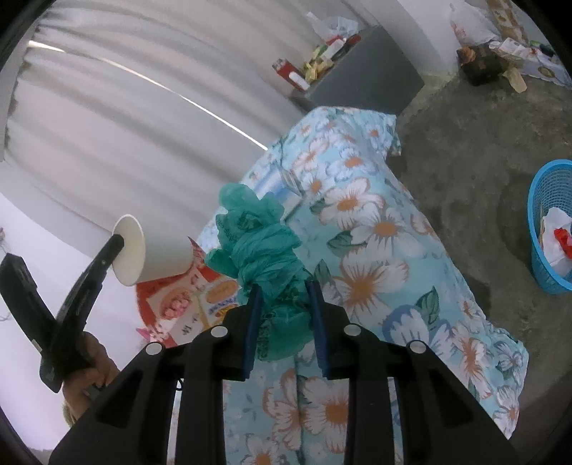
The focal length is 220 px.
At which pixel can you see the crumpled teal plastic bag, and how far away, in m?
(261, 246), 0.135 m

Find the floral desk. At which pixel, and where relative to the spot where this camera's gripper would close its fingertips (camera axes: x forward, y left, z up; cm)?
[379,232], offset (3.8, -7.7, 3.9)

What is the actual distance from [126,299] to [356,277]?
159.9 cm

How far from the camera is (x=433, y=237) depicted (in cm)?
18.2

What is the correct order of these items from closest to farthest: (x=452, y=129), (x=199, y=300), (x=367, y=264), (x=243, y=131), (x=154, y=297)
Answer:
(x=367, y=264), (x=199, y=300), (x=154, y=297), (x=452, y=129), (x=243, y=131)

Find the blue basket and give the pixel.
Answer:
(552,229)

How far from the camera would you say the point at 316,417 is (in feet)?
0.411

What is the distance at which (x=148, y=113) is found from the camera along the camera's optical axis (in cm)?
87.3

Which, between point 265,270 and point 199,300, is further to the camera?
point 199,300

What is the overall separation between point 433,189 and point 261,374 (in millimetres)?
745

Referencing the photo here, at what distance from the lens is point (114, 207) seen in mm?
1137

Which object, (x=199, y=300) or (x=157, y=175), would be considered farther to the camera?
(x=157, y=175)

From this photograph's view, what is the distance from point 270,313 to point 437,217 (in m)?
0.678

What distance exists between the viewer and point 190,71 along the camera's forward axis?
775 millimetres

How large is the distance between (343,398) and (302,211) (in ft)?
0.685

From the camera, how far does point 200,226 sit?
1390mm

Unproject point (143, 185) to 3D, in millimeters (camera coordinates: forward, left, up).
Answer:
(1127, 861, 312)

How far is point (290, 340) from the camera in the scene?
125 millimetres

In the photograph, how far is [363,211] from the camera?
191mm

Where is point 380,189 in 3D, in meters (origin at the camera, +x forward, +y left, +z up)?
(0.197, -0.094, 0.046)
